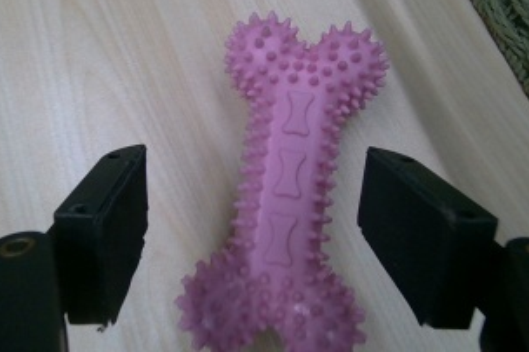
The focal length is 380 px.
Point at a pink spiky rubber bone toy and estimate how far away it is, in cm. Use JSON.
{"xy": [267, 284], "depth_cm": 11.4}
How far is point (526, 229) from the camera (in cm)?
14.0
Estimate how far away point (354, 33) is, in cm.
13.5
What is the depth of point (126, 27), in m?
0.168
